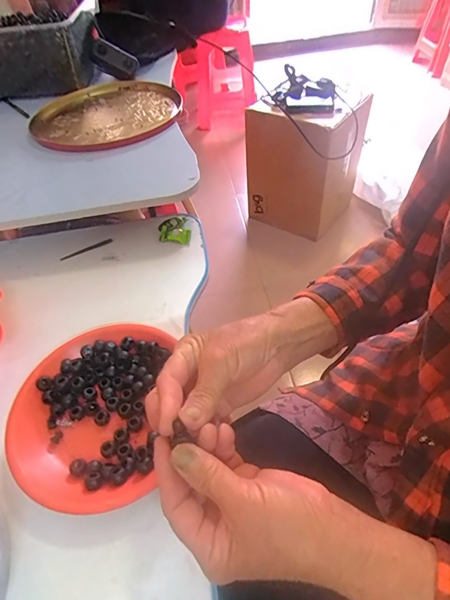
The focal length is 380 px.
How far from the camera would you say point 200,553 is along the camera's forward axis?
235 millimetres

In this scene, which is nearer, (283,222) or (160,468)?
(160,468)

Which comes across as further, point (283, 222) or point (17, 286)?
point (283, 222)

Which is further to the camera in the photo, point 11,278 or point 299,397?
point 11,278

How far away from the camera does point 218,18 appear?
90.05 inches

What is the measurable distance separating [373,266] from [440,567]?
0.818ft

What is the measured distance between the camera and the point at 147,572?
1.023ft

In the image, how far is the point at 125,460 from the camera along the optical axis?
14.07 inches

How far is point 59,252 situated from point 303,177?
1.020m

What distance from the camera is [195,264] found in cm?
54.8

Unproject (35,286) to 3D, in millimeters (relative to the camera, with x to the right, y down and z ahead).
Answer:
(-265, -18, 526)

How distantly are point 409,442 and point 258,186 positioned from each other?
1297mm

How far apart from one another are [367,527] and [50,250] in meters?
0.541

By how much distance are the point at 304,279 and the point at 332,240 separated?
0.748 ft

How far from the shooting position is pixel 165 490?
0.253 meters

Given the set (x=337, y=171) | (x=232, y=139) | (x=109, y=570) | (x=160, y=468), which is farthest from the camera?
(x=232, y=139)

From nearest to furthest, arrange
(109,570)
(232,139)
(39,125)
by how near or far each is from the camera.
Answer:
(109,570) < (39,125) < (232,139)

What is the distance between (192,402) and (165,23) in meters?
1.336

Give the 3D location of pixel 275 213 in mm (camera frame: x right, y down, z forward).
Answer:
(202, -343, 1500)

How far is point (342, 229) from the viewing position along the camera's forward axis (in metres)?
1.600

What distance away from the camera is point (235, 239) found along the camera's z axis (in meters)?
1.589

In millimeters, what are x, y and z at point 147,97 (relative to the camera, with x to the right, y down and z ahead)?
(-168, -442, 825)

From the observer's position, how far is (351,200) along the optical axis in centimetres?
160.0
